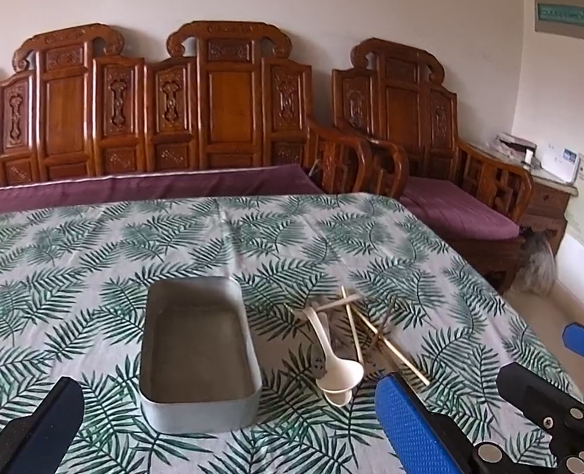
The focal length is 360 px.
Query: Estimate, in the real 3D scene, the distance from pixel (483, 234) to pixel (67, 330).
Result: approximately 1.30m
Query: Is pixel (331, 115) nearer than 0.7m to the camera or not?
Result: no
Query: Which is closest to the camera between pixel (67, 330) and pixel (257, 116)?
Result: pixel (67, 330)
Query: Depth of pixel (54, 58) from the viewer?
Result: approximately 1.15m
Query: Pixel (483, 234) vs pixel (99, 472): how much deeper into the scene is the first?
Result: approximately 0.95m
